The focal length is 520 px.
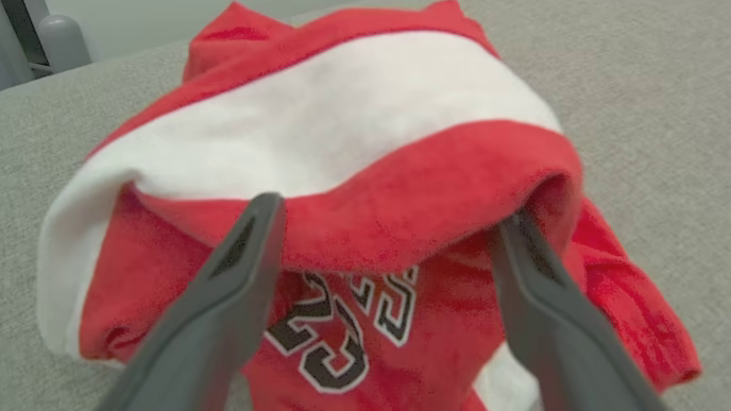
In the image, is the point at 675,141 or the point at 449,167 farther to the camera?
the point at 675,141

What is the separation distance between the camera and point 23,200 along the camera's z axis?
223 millimetres

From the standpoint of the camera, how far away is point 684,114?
245 millimetres

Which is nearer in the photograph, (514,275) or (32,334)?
(514,275)

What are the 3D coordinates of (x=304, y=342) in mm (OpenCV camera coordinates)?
(-16, 36, 138)

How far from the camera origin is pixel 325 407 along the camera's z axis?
13.8 cm

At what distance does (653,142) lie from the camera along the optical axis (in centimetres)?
23.2

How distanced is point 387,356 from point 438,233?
0.05 meters

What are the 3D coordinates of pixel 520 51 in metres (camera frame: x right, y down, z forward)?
(0.086, -0.087, 0.286)

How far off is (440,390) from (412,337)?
1.5 centimetres

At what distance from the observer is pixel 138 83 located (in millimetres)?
283

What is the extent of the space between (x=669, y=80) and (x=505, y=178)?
22.7 cm

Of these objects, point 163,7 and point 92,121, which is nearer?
point 92,121

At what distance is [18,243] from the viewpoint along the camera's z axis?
20.7cm

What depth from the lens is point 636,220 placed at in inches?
7.94

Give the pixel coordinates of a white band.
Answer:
[328,102]

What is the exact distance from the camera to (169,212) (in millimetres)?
117

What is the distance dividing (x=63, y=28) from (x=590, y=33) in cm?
49.8
